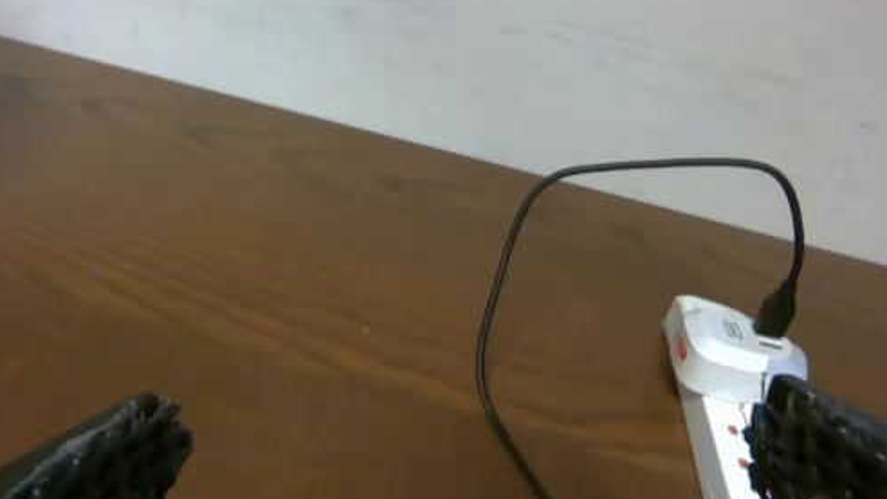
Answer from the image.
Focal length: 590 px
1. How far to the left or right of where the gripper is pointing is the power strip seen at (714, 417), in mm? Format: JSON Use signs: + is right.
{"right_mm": 146}
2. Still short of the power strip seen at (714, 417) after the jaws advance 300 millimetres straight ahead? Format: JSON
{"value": false}
